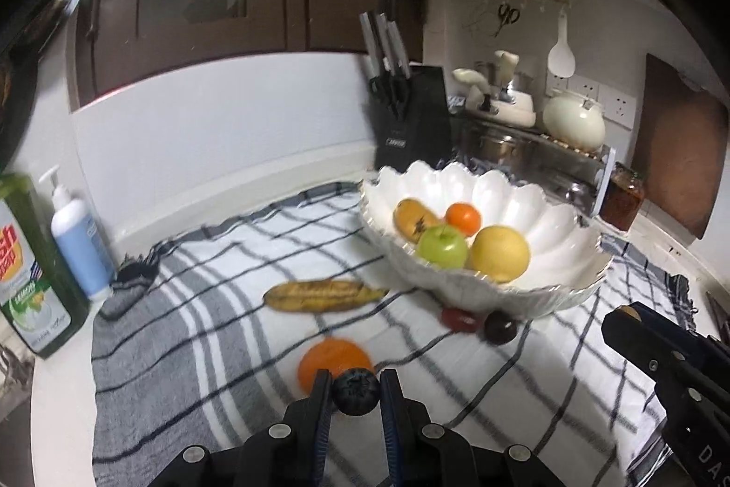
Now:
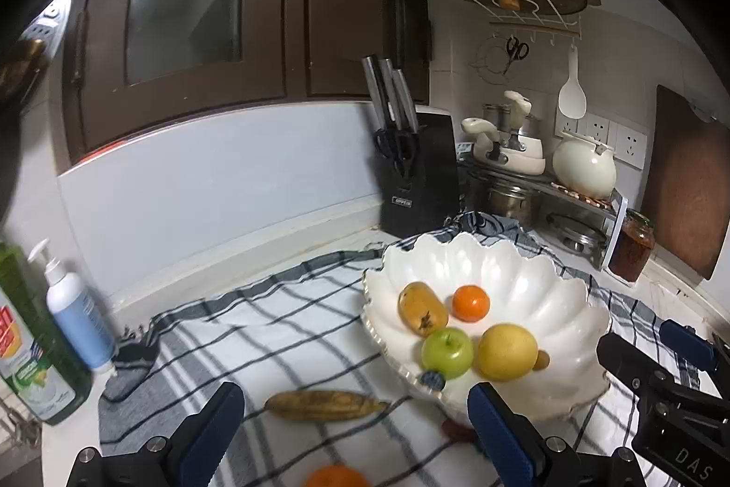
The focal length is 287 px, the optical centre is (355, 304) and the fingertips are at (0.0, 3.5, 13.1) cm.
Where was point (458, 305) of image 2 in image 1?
[451, 218]
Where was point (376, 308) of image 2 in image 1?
[372, 211]
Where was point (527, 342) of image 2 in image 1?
[519, 241]
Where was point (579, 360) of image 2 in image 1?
[572, 272]
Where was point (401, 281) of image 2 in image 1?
[395, 197]
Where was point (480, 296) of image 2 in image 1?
[472, 211]
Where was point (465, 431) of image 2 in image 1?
[464, 317]
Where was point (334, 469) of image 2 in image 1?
[332, 341]
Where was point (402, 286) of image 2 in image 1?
[396, 202]
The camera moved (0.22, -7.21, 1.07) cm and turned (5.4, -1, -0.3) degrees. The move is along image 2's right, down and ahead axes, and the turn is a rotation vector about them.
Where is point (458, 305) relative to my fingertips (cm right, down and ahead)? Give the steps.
Same point in image 1: (451, 218)
Lens distortion: too large to triangulate
Depth ≈ 31.2 cm
Right of the camera ≈ 11.7 cm
Down from the camera ≈ 0.1 cm
From the fingertips = (right, down, depth) − fingertips = (11.7, 0.1, 31.2) − (0.0, 3.5, 13.1) = (11.7, -3.4, 18.1) cm
Between the fingers? no
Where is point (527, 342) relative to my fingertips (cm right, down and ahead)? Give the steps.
Same point in image 1: (519, 241)
Lens distortion: too large to triangulate
Depth ≈ 22.7 cm
Right of the camera ≈ 15.7 cm
Down from the camera ≈ 3.5 cm
From the fingertips = (right, down, depth) − fingertips = (15.7, 3.5, 22.7) − (0.0, 3.5, 13.1) = (15.7, 0.0, 9.6) cm
Between the fingers? no
